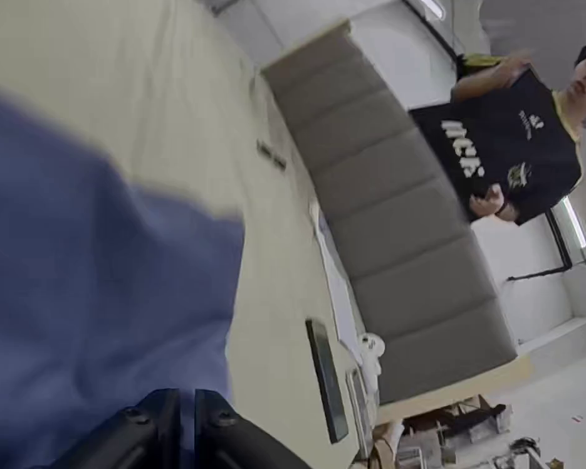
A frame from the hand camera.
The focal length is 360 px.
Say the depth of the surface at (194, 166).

31.5 centimetres

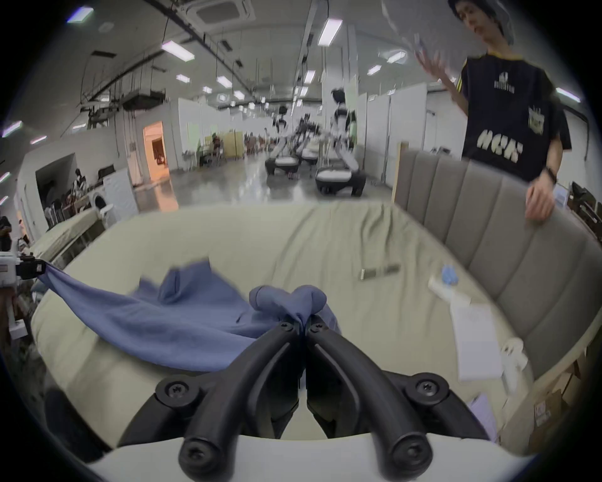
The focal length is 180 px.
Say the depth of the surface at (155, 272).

45.5 centimetres

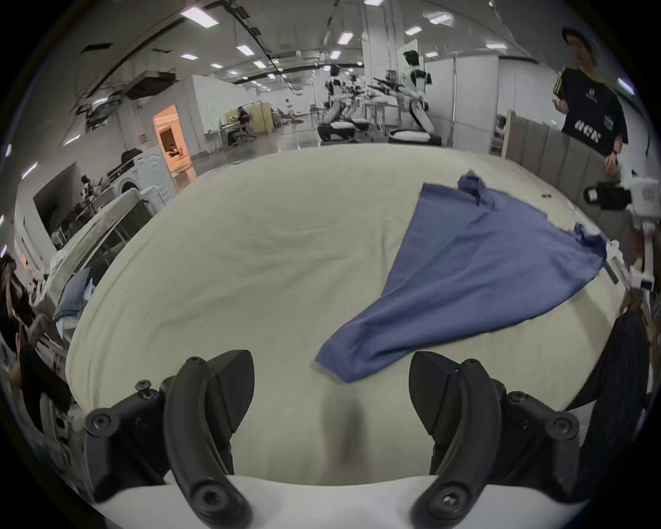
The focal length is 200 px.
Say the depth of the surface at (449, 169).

52.2 centimetres

